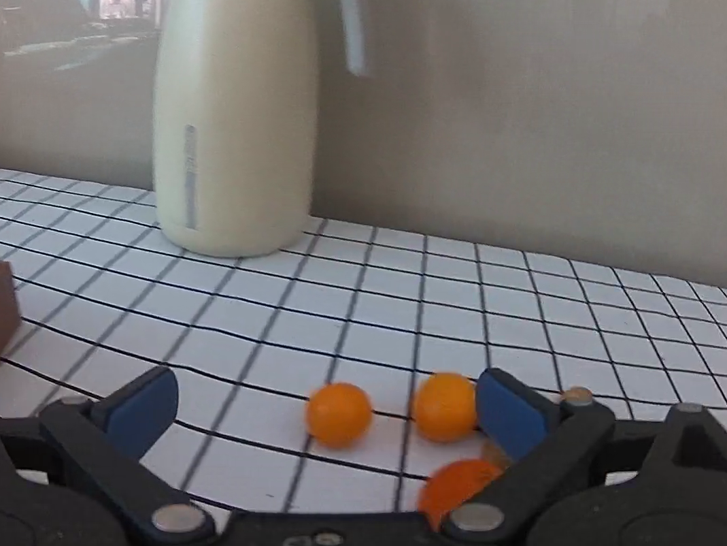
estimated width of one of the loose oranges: 0.032 m
